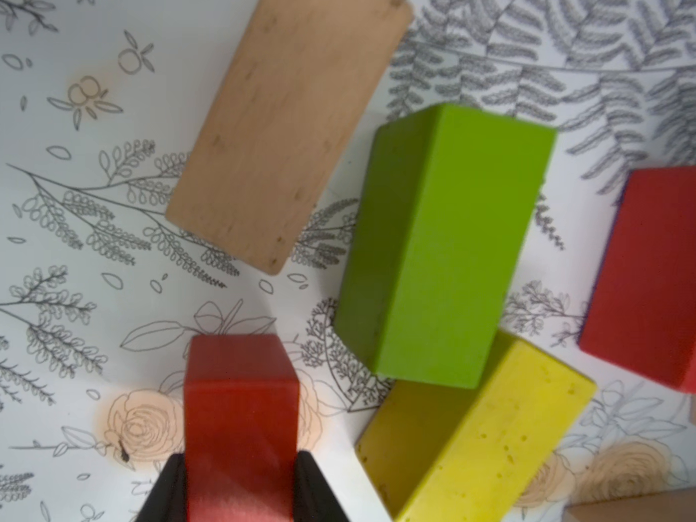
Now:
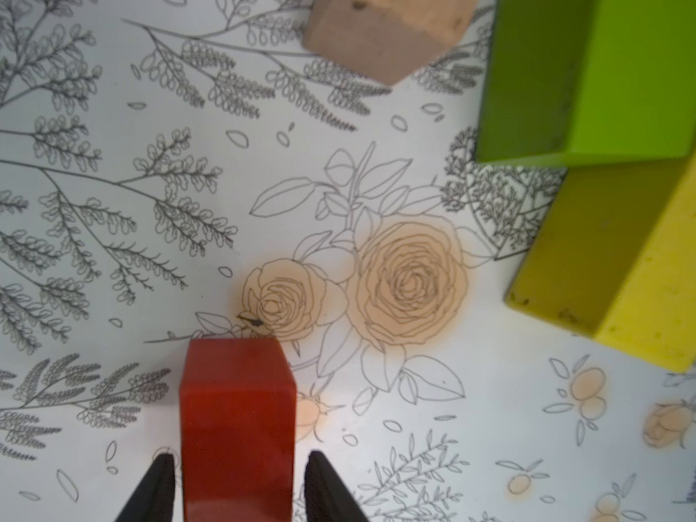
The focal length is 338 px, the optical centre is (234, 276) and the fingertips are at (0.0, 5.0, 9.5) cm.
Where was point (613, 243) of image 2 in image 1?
[424, 439]
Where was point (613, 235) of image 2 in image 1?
[425, 432]
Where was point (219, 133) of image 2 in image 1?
[95, 273]
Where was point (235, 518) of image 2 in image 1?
out of view
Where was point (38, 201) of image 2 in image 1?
out of view
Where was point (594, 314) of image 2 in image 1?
[398, 500]
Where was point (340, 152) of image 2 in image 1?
[209, 304]
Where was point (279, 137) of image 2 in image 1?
[153, 284]
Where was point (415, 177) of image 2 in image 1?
[278, 333]
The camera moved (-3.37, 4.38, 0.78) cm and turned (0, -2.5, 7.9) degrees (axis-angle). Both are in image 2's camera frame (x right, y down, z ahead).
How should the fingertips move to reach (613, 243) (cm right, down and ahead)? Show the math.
Match in image 1: (424, 439)
Lens distortion: small, but non-square pixels can throw off triangulation
Depth ~ 8.8 cm
Right of the camera = (x - centre x) * depth / focal length = (613 - 234) * 8.8 / 338 = 9.9 cm
Down from the camera = (y - centre y) * depth / focal length = (243 - 276) * 8.8 / 338 = -0.9 cm
Offset = (right, down, depth) - fingertips = (9.9, -0.9, 8.8) - (0.0, 5.0, 9.5) = (9.9, -5.9, -0.7) cm
Between the fingers? no
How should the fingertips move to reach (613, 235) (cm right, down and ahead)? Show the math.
Match in image 1: (425, 432)
Lens distortion: small
Corrected for the turn = (425, 432) rotated by (0, 2.5, -7.9) degrees = (465, 407)
Parallax in y = 407 - 235 = 172 px
Pixels from centre = 407 - 276 = 131 px
Depth = (focal length * move down - pixels from centre * move ahead) / parallax = (338 * 4.38 - 131 * 0.78) / 172 = (1480.44 - 102.18) / 172 = 1378.26 / 172 = 8.0 cm
Right of the camera = (x - centre x) * depth / focal length = (613 - 234) * 8.0 / 338 = 9.0 cm
Down from the camera = (y - centre y) * depth / focal length = (235 - 276) * 8.0 / 338 = -1.0 cm
Offset = (right, down, depth) - fingertips = (9.0, -1.0, 8.0) - (0.0, 5.0, 9.5) = (9.0, -6.0, -1.5) cm
Between the fingers? no
